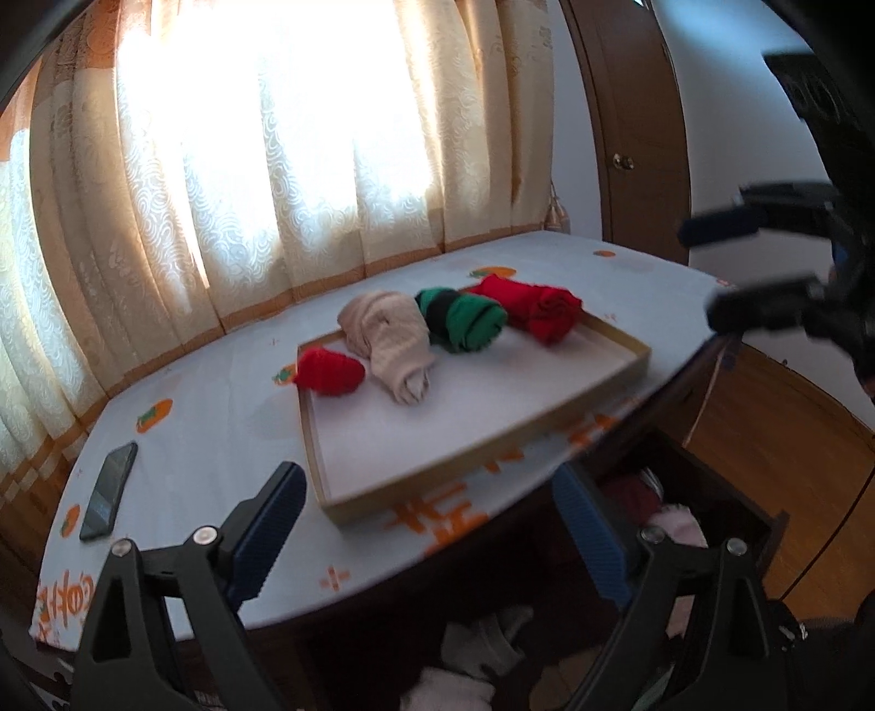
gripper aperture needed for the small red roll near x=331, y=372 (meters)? 0.042 meters
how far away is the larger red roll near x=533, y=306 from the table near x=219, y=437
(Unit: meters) 0.347 meters
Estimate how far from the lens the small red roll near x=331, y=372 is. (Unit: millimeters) 296 millimeters
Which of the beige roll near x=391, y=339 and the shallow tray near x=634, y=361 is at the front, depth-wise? the shallow tray
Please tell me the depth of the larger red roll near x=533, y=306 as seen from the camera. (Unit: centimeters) 31.8 centimeters
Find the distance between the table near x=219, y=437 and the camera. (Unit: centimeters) 29.1 centimeters
